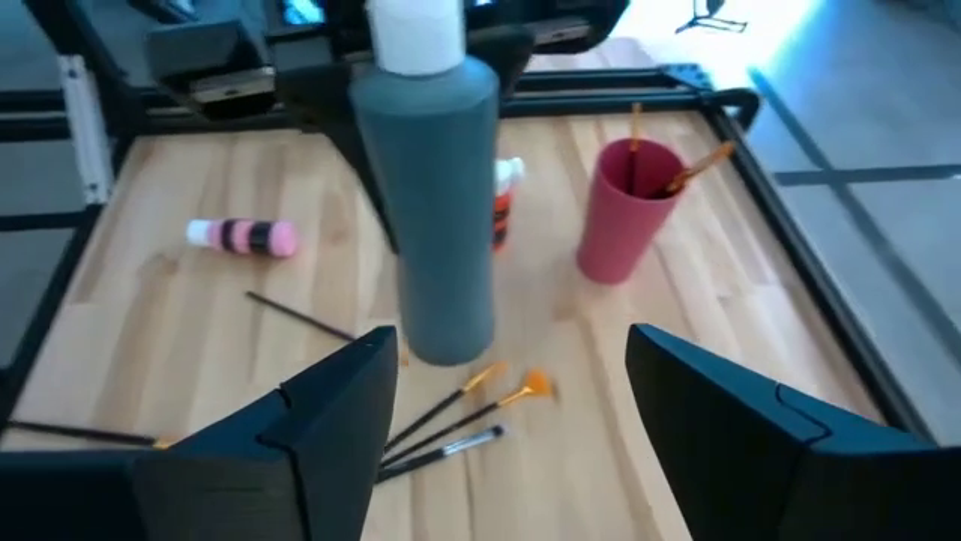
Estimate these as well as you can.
For the fingers to line up with the dark grey paint bottle, the hand should shift 26 mm to the left.
Along its own axes, the gripper should go toward the white cap located at (x=415, y=24) by 28 mm to the left and 71 mm up.
The axial distance from the jaws to the pink cup is 290 mm.
The lateral offset of the pink cup from the gripper fingertips is 110 mm to the right.
